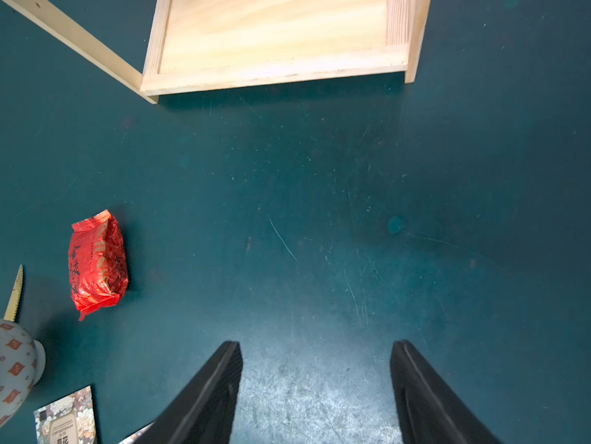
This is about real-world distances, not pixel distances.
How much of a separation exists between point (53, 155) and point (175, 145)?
198 mm

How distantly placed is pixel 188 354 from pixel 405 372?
0.769 feet

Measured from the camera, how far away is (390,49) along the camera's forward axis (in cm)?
22.1

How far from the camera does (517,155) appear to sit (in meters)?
0.20

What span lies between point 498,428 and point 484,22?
0.32 metres

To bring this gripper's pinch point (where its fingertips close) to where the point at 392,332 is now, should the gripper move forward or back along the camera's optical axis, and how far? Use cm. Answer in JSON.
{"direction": "forward", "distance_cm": 10.8}

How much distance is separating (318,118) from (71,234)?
329 millimetres

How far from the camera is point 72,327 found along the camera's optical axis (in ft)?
0.99

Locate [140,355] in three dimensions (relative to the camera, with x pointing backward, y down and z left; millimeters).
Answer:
(-269, 127, 159)

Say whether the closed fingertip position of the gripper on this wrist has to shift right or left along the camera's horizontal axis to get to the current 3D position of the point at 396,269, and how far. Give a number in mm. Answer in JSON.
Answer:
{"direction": "right", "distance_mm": 81}

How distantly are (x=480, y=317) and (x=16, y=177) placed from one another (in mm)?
582

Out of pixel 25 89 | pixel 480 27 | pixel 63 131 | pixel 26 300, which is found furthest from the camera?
pixel 25 89

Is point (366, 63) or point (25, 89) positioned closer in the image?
point (366, 63)

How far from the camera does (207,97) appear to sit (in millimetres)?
303

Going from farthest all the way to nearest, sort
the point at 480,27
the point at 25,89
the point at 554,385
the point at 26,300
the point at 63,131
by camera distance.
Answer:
the point at 25,89, the point at 63,131, the point at 26,300, the point at 480,27, the point at 554,385

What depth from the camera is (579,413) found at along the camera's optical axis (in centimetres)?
16.2

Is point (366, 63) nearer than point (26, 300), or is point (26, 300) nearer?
point (366, 63)

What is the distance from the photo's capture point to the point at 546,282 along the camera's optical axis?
179 millimetres

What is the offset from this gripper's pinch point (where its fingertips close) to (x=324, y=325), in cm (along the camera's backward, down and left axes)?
(-12.4, 3.6, -2.1)

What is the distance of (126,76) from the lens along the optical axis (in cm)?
28.3

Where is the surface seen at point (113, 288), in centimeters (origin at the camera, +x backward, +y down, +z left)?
(-26.8, 6.3, 18.6)

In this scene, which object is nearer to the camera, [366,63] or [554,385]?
[554,385]

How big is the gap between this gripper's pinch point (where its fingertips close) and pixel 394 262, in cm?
14.2

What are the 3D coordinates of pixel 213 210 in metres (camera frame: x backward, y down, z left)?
(-0.273, -0.012, 0.087)

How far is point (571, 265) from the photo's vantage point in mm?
176

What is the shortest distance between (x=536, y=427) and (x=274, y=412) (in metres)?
0.20

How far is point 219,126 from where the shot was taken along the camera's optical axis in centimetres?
29.0
